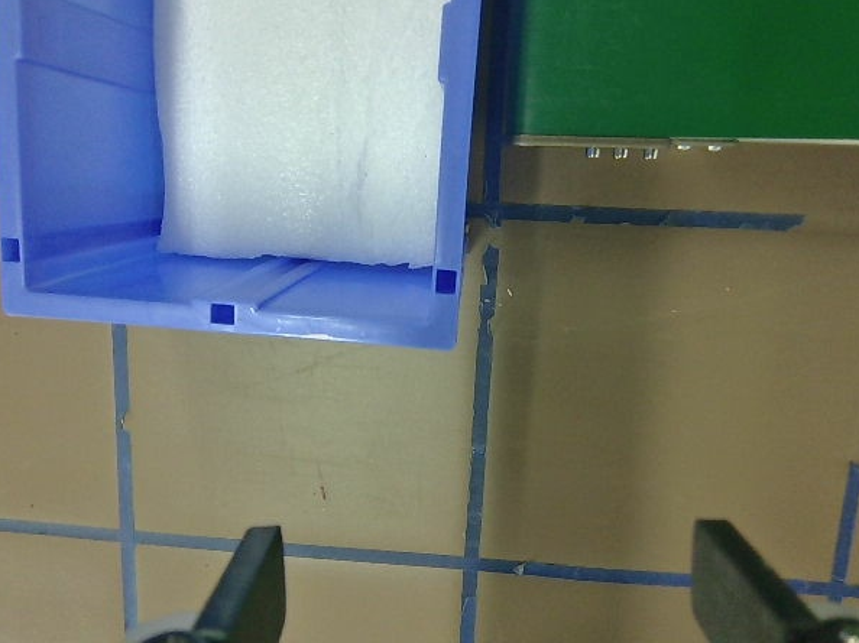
tool-frame move to the white foam (cm; count right and down and forward as positive) = -8.7, -15.3, +24.0
